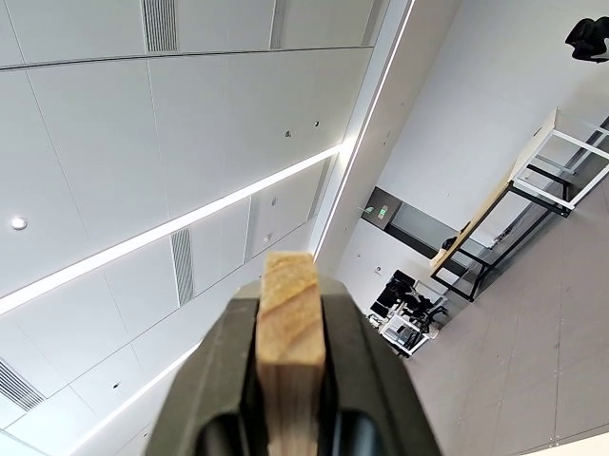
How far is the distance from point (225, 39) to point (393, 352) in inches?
80.08

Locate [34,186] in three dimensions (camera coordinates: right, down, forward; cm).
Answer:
(-123.3, -31.7, 134.2)

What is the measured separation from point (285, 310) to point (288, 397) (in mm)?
20

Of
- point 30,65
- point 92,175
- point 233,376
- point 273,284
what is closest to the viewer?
point 233,376

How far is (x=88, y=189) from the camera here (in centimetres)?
152.6

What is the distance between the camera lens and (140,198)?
1770mm

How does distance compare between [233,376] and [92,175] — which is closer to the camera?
[233,376]

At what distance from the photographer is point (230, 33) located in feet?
5.357

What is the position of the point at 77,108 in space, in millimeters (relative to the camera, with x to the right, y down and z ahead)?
(-998, -658, 1299)

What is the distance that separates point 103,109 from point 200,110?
1.754 ft

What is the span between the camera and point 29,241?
1445 millimetres

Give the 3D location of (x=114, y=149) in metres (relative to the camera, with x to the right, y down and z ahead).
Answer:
(-0.960, -0.547, 1.510)

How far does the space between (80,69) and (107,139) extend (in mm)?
314

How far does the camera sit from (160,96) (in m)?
1.536

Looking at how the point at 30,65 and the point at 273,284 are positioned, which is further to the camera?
the point at 30,65

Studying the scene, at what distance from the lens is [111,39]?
1247 millimetres

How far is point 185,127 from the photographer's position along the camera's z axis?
173.6 centimetres

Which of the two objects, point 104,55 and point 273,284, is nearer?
point 273,284

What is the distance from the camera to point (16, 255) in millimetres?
1435

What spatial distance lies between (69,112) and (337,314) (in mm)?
1720

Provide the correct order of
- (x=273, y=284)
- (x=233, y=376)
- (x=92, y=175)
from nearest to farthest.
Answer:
1. (x=233, y=376)
2. (x=273, y=284)
3. (x=92, y=175)

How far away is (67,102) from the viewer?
4.128ft

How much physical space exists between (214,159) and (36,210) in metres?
1.031
